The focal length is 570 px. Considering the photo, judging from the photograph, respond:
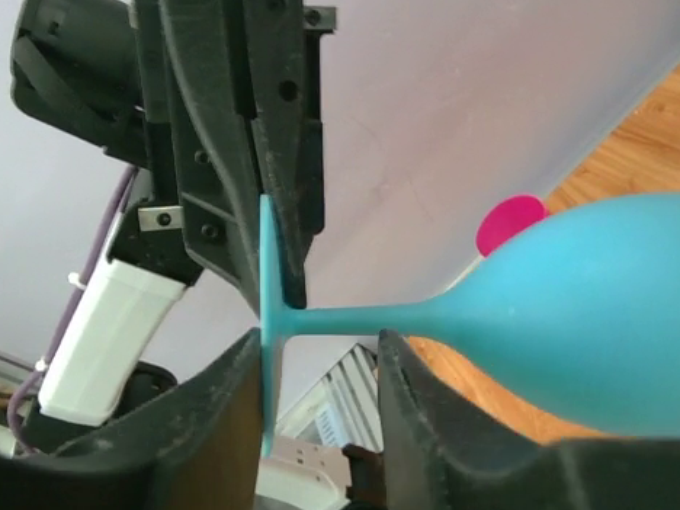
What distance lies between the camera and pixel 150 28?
209 mm

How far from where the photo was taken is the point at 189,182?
0.721 ft

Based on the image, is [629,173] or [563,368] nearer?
[563,368]

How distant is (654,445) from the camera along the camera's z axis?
0.033 meters

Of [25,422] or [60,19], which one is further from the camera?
[25,422]

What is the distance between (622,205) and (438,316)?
7.5 centimetres

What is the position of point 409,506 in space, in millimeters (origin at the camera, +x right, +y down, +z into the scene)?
(11, 39, 86)

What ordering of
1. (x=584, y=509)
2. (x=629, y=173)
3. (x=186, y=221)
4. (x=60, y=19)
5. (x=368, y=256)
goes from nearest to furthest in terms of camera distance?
(x=584, y=509), (x=186, y=221), (x=60, y=19), (x=629, y=173), (x=368, y=256)

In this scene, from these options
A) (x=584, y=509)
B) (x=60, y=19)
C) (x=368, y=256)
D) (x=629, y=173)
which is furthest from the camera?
(x=368, y=256)

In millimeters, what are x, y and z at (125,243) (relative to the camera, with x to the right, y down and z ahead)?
(-128, -7, 338)

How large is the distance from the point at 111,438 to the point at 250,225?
0.105 metres

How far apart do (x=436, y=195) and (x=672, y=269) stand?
27.18 inches

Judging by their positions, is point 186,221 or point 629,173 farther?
point 629,173

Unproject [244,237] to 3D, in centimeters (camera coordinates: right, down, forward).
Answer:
(-3.0, -0.5, 17.7)

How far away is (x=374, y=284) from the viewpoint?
890 mm

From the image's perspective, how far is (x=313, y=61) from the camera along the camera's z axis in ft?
0.757

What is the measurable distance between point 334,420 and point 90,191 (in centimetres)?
49.1

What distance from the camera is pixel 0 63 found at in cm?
60.8

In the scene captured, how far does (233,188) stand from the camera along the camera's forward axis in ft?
0.600

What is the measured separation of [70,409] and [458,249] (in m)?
0.626

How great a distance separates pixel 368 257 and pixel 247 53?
2.190 ft

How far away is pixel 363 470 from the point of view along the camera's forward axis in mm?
624

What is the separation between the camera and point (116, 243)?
337 mm
